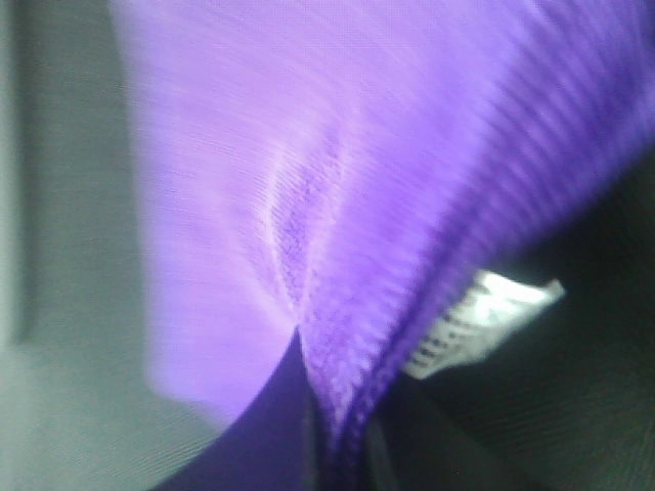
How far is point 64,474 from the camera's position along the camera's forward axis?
0.925 ft

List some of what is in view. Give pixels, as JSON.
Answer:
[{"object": "white label", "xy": [471, 318]}, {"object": "purple cloth", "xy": [338, 174]}]
